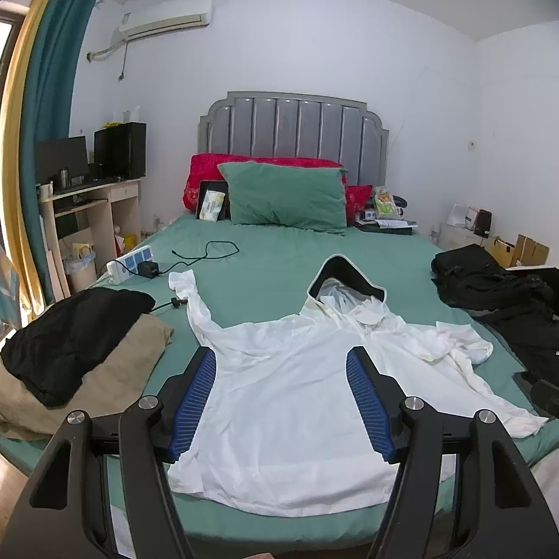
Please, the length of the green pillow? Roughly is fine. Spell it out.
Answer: six hundred thirty-seven millimetres
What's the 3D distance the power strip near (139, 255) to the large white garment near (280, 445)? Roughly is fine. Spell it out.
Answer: seven hundred thirty-two millimetres
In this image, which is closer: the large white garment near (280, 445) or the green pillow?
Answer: the large white garment
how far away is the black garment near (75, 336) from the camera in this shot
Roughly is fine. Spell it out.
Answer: three hundred fifty-four millimetres
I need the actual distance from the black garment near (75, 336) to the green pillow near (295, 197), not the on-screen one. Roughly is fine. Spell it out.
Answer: one thousand two hundred one millimetres
